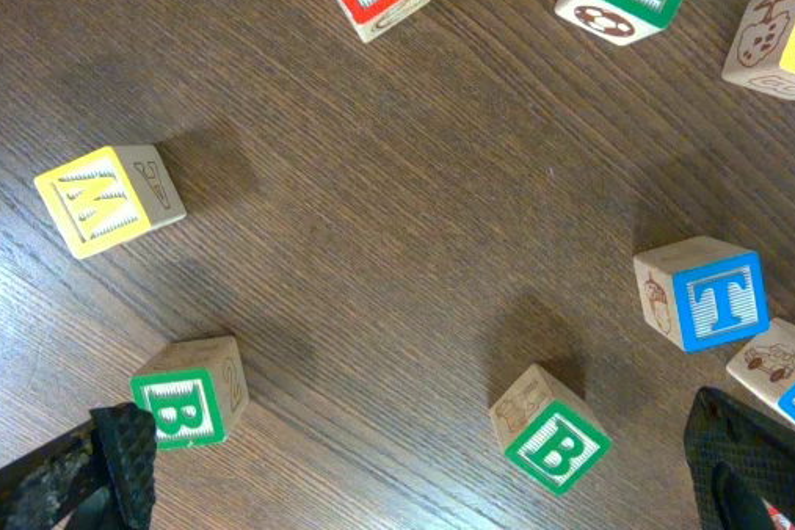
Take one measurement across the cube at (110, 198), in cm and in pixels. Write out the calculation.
Real size ~ 3.0 cm
Edges: (91, 154), (128, 239)
Apparent size = sqrt((128 - 91)**2 + (239 - 154)**2) = 93 px
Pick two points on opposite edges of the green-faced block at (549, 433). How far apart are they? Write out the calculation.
Real size ~ 4.1 cm
Edges: (505, 393), (589, 468)
Apparent size = sqrt((589 - 505)**2 + (468 - 393)**2) = 113 px
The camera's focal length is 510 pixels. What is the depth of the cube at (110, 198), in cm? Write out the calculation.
Depth = focal length * real size / apparent size = 510 * 3.0 / 93 = 16.5 cm
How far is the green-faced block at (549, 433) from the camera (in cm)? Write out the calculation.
Depth = focal length * real size / apparent size = 510 * 4.1 / 113 = 18.5 cm
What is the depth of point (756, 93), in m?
0.191
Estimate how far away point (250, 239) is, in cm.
20.2
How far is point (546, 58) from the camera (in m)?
0.189
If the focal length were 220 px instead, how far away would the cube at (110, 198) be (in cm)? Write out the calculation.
Depth = focal length * real size / apparent size = 220 * 3.0 / 93 = 7.1 cm
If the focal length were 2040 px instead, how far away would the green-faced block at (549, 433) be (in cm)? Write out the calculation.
Depth = focal length * real size / apparent size = 2040 * 4.1 / 113 = 74.0 cm
